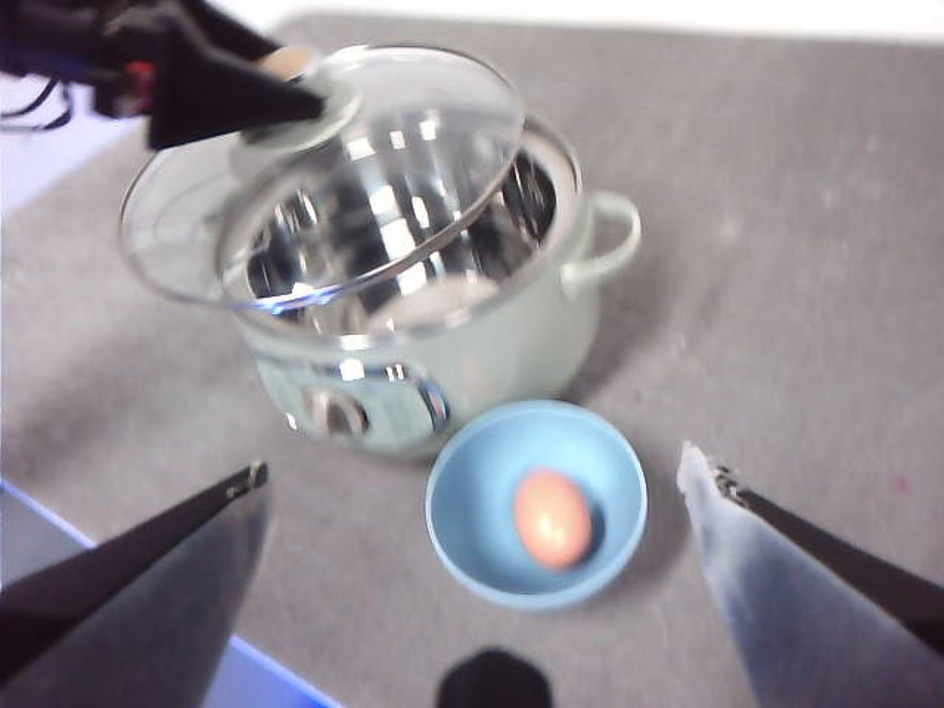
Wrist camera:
- jaw alignment to the egg near (x=550, y=518): Right 4 centimeters / down 15 centimeters.
- the steamer near (x=444, y=338) horizontal offset from tool tip: Left 2 centimeters.
- TCP to the steamer near (x=444, y=338) along tool axis: 22 centimeters.
- jaw alignment to the plate near (x=472, y=509): Left 1 centimeter / down 16 centimeters.
- the egg near (x=550, y=518) ahead of fingertips along the gripper's pointing direction: 19 centimeters.
